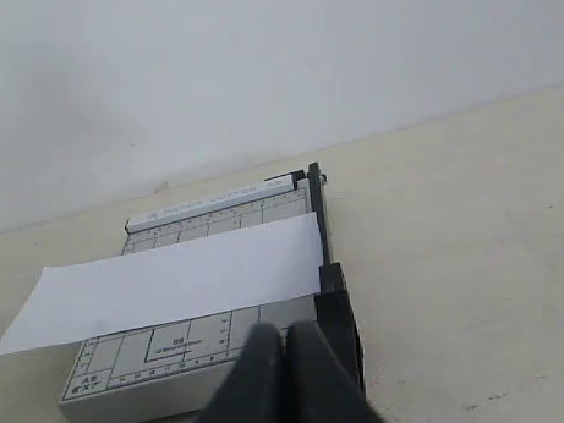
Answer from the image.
**Question:** tool tip to the paper near (247,267), distance please
Give it in meters. Digits only.
**Answer:** 0.342

